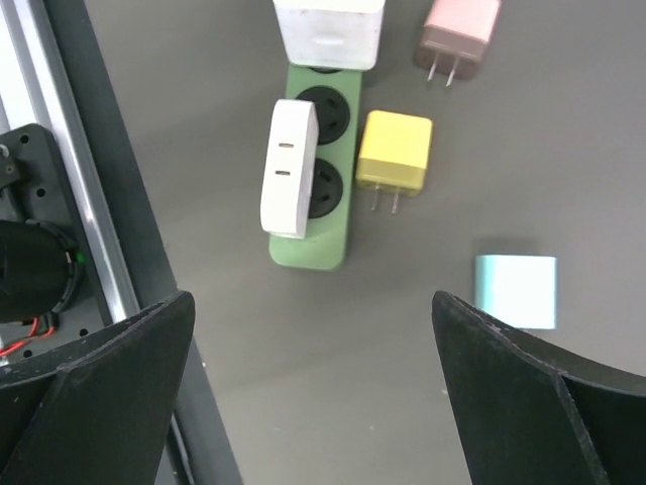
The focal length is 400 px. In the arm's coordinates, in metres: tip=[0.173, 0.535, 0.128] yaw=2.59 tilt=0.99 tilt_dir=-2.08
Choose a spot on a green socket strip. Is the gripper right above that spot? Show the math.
Green socket strip: pixel (311, 251)
Where the gripper would land: (323, 295)
Error right in the image ≈ -0.006 m
Error up in the image ≈ 0.027 m
Image right, in the arm's axes = (cos(yaw), sin(yaw)) = (cos(2.59), sin(2.59)) = (-0.852, 0.524)
Image up, in the arm's axes = (-sin(yaw), cos(yaw)) = (-0.524, -0.852)
Move = error right × image right + error up × image up = -0.006 × (-0.852, 0.524) + 0.027 × (-0.524, -0.852) = (-0.009, -0.026) m
Target = tip + move = (0.173, 0.535) + (-0.009, -0.026) = (0.164, 0.509) m
Distance to move = √((-0.009)² + (-0.026)²) = 0.028 m
Lined up (within 0.02 m)? 0.028 ≥ 0.02, so no
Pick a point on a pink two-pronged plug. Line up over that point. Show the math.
Pink two-pronged plug: pixel (459, 30)
Where the gripper would land: (323, 295)
Error right in the image ≈ 0.084 m
Error up in the image ≈ 0.163 m
Image right, in the arm's axes = (cos(yaw), sin(yaw)) = (cos(2.59), sin(2.59)) = (-0.852, 0.524)
Image up, in the arm's axes = (-sin(yaw), cos(yaw)) = (-0.524, -0.852)
Move = error right × image right + error up × image up = 0.084 × (-0.852, 0.524) + 0.163 × (-0.524, -0.852) = (-0.157, -0.095) m
Target = tip + move = (0.173, 0.535) + (-0.157, -0.095) = (0.016, 0.440) m
Distance to move = √((-0.157)² + (-0.095)²) = 0.184 m
Already lined up (within 0.02 m)? 0.184 ≥ 0.02, so no
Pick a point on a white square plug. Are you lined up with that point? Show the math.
White square plug: pixel (330, 25)
Where the gripper would land: (323, 295)
Error right in the image ≈ 0.006 m
Error up in the image ≈ 0.134 m
Image right, in the arm's axes = (cos(yaw), sin(yaw)) = (cos(2.59), sin(2.59)) = (-0.852, 0.524)
Image up, in the arm's axes = (-sin(yaw), cos(yaw)) = (-0.524, -0.852)
Move = error right × image right + error up × image up = 0.006 × (-0.852, 0.524) + 0.134 × (-0.524, -0.852) = (-0.075, -0.111) m
Target = tip + move = (0.173, 0.535) + (-0.075, -0.111) = (0.098, 0.424) m
Distance to move = √((-0.075)² + (-0.111)²) = 0.134 m
Lined up (within 0.02 m)? 0.134 ≥ 0.02, so no
